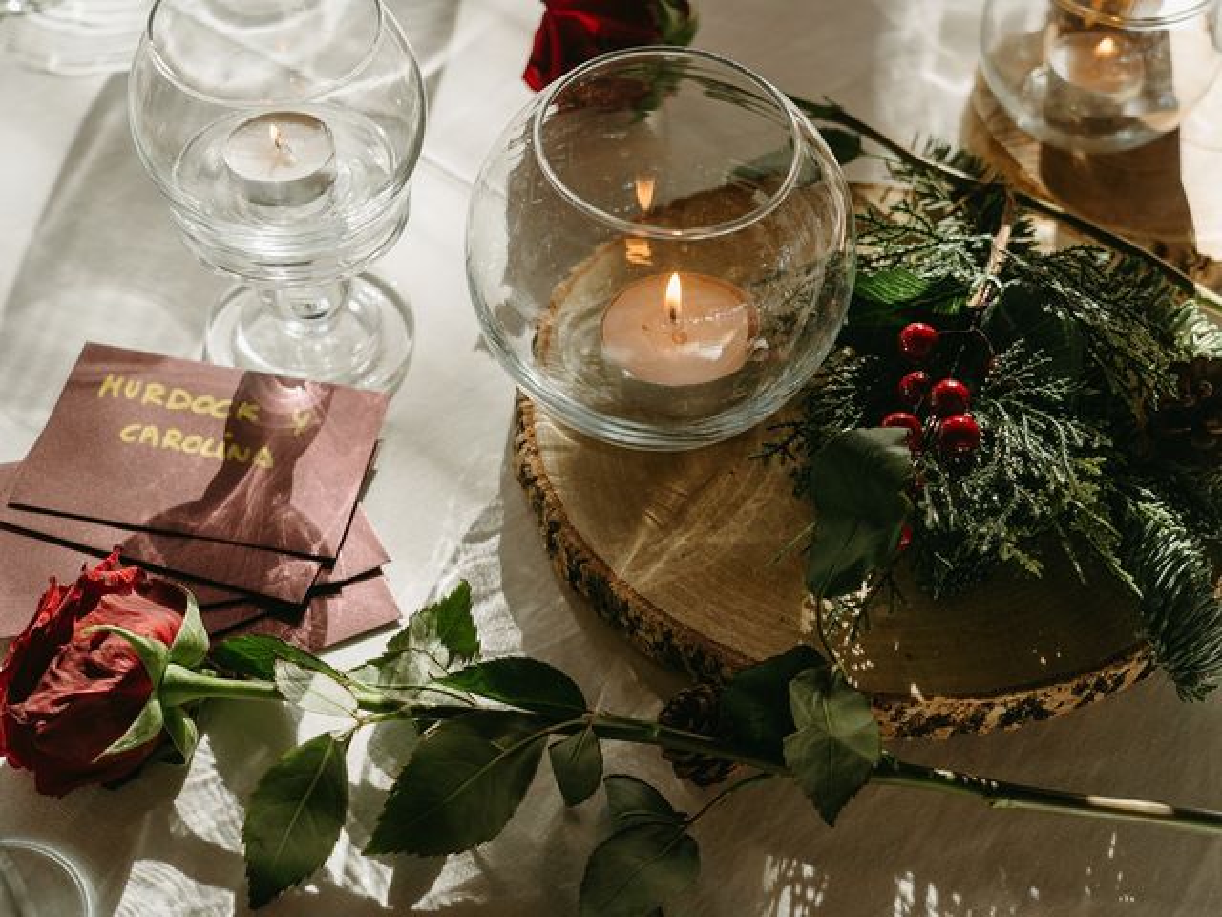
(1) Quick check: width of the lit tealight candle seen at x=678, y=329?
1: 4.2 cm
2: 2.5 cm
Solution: 1
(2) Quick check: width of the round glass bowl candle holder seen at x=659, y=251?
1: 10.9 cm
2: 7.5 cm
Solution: 1
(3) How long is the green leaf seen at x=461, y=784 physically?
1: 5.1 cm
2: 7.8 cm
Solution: 1
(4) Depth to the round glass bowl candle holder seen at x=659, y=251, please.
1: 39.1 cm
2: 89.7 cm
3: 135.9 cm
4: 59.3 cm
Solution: 4
